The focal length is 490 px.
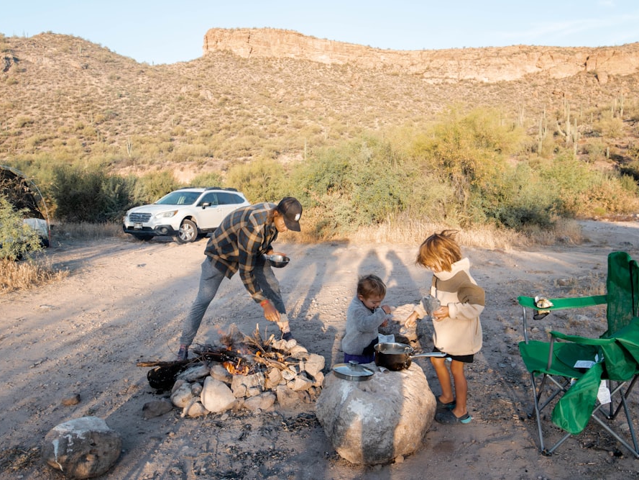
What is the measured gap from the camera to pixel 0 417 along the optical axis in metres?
3.96

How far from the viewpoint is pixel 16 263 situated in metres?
8.60

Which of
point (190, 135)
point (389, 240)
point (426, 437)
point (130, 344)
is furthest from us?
point (190, 135)

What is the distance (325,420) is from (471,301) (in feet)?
4.41

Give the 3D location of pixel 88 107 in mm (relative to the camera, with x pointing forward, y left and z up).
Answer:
(36467, 17242, 9859)

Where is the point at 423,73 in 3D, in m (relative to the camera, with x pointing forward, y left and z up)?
(56.18, -12.09, 19.25)

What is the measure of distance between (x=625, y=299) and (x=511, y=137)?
13500mm

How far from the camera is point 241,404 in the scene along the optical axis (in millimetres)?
4025

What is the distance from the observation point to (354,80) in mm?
49798

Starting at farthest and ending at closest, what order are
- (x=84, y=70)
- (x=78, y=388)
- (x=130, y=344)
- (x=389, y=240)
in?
(x=84, y=70), (x=389, y=240), (x=130, y=344), (x=78, y=388)

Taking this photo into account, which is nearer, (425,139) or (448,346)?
(448,346)

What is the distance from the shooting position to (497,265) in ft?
33.3

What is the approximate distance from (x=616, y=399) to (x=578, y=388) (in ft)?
4.75

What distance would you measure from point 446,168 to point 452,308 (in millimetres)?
12356

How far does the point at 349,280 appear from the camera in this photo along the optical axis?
9063mm

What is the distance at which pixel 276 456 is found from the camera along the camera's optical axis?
3.39 meters

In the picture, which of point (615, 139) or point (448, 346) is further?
point (615, 139)

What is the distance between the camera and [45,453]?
319 cm

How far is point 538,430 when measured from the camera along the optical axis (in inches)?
131

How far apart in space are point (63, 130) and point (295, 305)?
31.8 m

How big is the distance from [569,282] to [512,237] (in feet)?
16.8

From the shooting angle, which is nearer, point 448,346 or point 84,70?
point 448,346

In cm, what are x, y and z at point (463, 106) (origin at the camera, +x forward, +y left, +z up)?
(1673, -497, 462)
